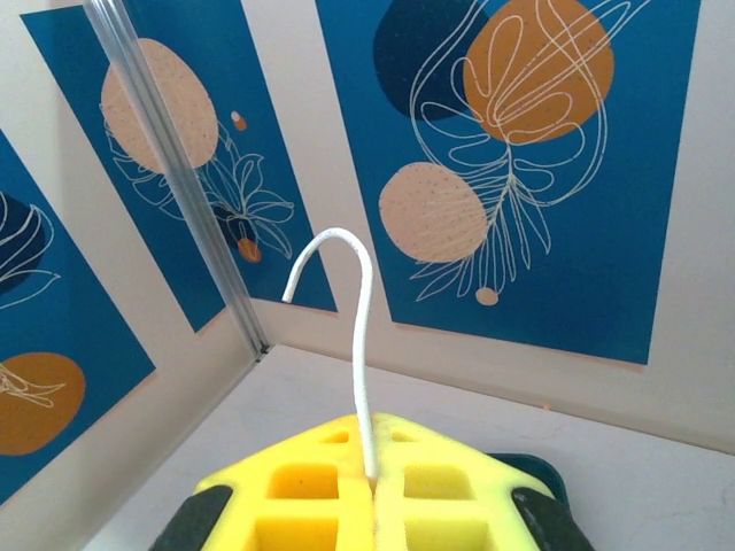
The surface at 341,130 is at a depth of 67 centimeters.
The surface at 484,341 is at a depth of 77 centimeters.
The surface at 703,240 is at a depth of 51 centimeters.
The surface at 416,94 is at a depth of 58 centimeters.
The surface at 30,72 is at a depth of 67 centimeters.
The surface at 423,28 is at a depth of 53 centimeters.
